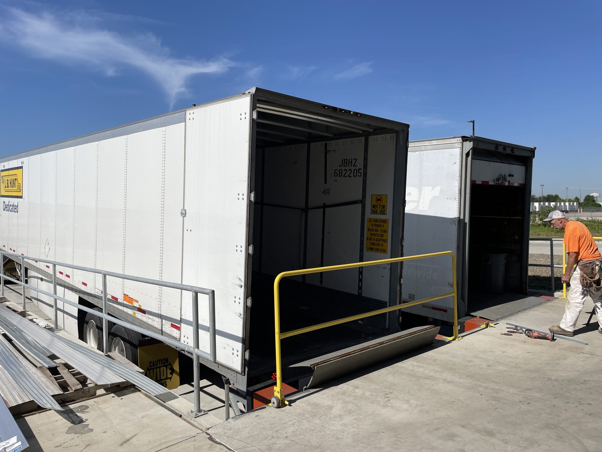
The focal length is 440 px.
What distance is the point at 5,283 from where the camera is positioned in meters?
14.6

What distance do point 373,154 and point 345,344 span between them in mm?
2588

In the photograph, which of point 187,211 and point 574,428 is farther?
point 187,211

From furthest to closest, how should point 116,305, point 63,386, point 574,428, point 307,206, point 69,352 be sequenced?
point 307,206 → point 116,305 → point 69,352 → point 63,386 → point 574,428

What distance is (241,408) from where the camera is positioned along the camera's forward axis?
443cm

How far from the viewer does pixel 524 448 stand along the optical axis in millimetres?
3088

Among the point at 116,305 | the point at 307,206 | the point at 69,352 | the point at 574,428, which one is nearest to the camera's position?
the point at 574,428

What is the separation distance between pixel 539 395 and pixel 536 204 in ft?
250

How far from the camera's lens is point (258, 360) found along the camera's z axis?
16.0ft

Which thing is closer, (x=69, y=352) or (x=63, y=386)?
(x=63, y=386)

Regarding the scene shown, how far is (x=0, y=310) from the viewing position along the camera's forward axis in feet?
26.0

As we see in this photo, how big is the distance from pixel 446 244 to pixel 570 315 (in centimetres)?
194

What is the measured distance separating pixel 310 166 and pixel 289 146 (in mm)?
708

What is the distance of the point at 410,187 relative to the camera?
755 cm

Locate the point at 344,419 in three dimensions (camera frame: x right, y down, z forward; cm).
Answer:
(35, 158, 356)

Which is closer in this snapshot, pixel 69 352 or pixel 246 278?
pixel 246 278

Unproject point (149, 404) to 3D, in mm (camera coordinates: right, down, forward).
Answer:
(-1406, 1660, 4070)

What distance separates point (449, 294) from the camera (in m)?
5.72

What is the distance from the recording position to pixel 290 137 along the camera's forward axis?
24.5ft

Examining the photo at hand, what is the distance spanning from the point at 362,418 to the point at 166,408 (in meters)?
1.77

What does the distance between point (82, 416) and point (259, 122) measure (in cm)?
383

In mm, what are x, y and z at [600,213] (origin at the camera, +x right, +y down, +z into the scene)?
(41501, -1714, 60719)

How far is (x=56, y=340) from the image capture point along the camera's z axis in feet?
19.4
